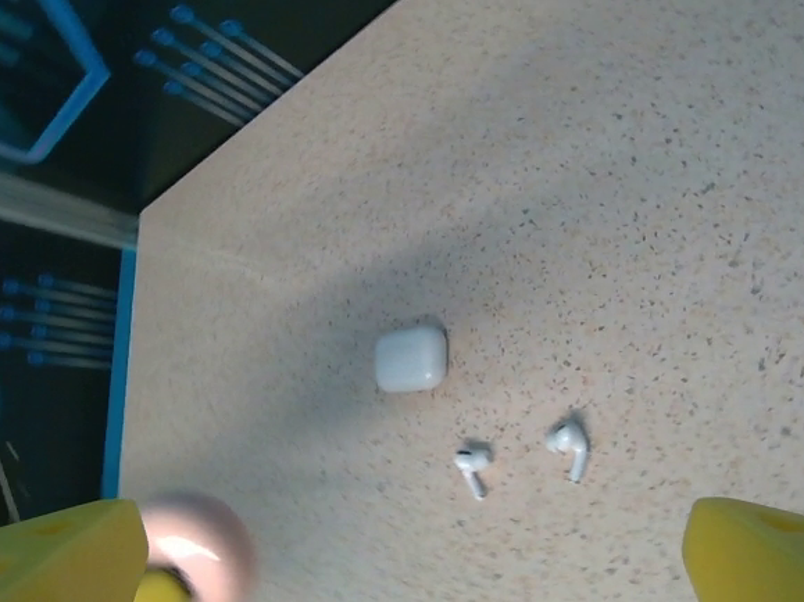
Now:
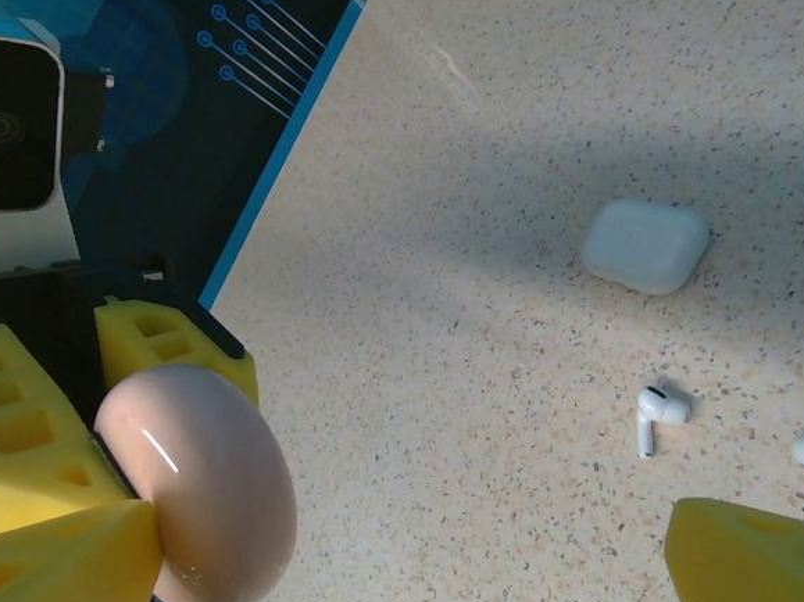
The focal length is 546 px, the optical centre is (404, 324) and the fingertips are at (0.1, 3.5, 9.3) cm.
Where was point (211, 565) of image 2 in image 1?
out of view
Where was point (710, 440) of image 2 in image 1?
[509, 465]
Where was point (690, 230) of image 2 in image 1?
[431, 339]
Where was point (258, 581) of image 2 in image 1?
out of view
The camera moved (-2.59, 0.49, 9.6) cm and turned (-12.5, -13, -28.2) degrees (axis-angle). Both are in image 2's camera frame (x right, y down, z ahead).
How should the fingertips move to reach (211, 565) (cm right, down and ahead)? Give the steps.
Match in image 1: out of view, so can't triangulate
Depth by eye ≈ 9.0 cm
Right of the camera = (x - centre x) * depth / focal length = (211 - 404) * 9.0 / 546 = -3.2 cm
Down from the camera = (y - centre y) * depth / focal length = (565 - 324) * 9.0 / 546 = 4.0 cm
Offset = (right, down, depth) - fingertips = (-3.2, 4.0, 9.0) - (0.1, 3.5, 9.3) = (-3.3, 0.5, -0.3) cm
Between the fingers? maybe
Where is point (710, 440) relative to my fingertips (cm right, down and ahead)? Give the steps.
Match in image 1: (509, 465)
Lens distortion: small
Without the rotation = (509, 465) rotated by (12.5, 13, 28.2) degrees = (579, 415)
Parallax in x = 579 - 710 = -131 px
Pixels from centre = 579 - 404 = 175 px
Depth = (focal length * move right - pixels from centre * move ahead) / parallax = (546 * (-2.59) - 175 * 9.6) / (-131) = (-1414.14 - 1680) / (-131) = -3094.14 / (-131) = 23.6 cm
Right of the camera ≈ 13.4 cm
Down from the camera ≈ 5.1 cm
Offset = (right, down, depth) - fingertips = (13.4, 5.1, 23.6) - (0.1, 3.5, 9.3) = (13.3, 1.6, 14.3) cm
Between the fingers? no
